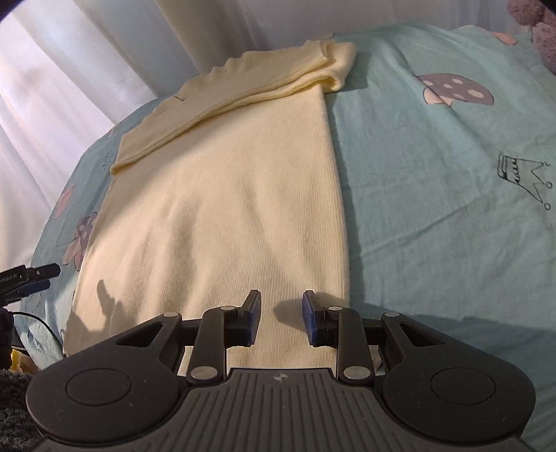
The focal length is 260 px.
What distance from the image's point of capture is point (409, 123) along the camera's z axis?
212 mm

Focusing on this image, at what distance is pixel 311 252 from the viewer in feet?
0.585

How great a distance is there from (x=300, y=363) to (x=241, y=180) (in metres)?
0.174

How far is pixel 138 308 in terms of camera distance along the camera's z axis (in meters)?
0.220

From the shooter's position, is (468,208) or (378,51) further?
(378,51)

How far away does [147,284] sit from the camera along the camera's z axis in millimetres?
227

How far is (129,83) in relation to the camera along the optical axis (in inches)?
22.33

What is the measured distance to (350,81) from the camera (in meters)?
0.282

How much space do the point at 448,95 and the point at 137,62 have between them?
2.311 ft

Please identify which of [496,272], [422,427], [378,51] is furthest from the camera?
[378,51]

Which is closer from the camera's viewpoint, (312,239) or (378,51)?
(312,239)

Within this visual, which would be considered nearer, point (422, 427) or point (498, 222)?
point (422, 427)

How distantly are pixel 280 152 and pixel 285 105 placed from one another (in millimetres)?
85

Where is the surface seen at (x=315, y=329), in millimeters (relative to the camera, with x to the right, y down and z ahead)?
(13, 35, 89)

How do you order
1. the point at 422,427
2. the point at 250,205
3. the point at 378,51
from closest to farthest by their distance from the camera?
the point at 422,427
the point at 250,205
the point at 378,51

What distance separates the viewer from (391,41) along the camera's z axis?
297 mm

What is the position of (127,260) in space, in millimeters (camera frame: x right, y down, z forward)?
(-177, 31, 266)

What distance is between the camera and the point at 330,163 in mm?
215

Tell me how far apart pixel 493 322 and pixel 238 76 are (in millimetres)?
497

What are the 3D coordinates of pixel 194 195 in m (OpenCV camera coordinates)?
(-0.090, -0.042, 0.268)

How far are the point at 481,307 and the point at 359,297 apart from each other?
0.084 m

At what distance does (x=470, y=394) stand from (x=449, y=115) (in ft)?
0.813

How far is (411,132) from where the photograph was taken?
20.6 cm
